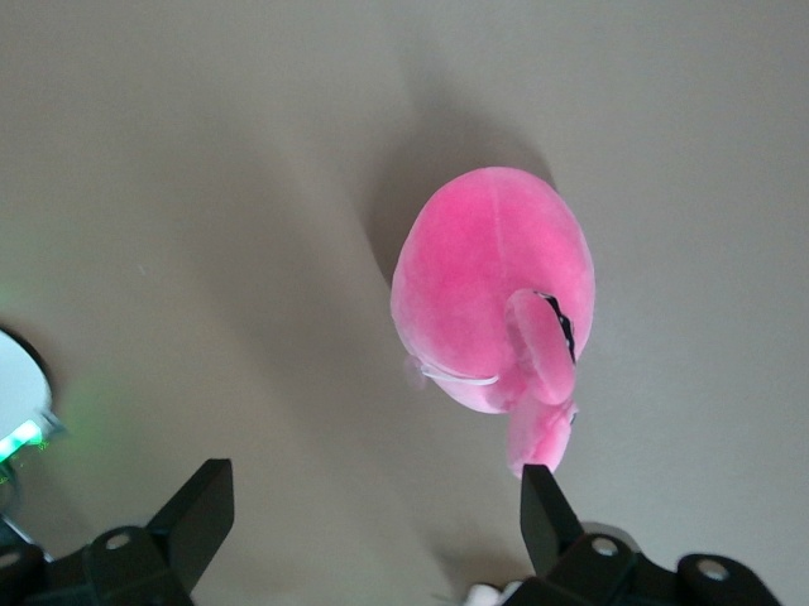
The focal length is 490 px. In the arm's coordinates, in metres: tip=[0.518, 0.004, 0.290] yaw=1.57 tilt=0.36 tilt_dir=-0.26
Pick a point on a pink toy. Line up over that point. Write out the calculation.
Pink toy: at (493, 296)
Where the gripper would land: (418, 285)
Offset right in the picture ≈ 0.047 m
Offset up in the picture ≈ 0.007 m (measured parallel to the ground, though from here the point appears below the landing spot)
Picture right, in the arm's axes = (cos(yaw), sin(yaw)) = (cos(1.57), sin(1.57)) = (0.001, 1.000)
Picture up, in the arm's axes = (-sin(yaw), cos(yaw)) = (-1.000, 0.001)
Move = offset right × picture right + offset up × picture up = 0.047 × (0.001, 1.000) + 0.007 × (-1.000, 0.001) = (-0.007, 0.047) m
Goal = tip + move = (0.518, 0.004) + (-0.007, 0.047) = (0.511, 0.051) m
Distance to move = √((-0.007)² + 0.047²) = 0.048 m
Lined up already (within 0.02 m)? 0.048 ≥ 0.02, so no
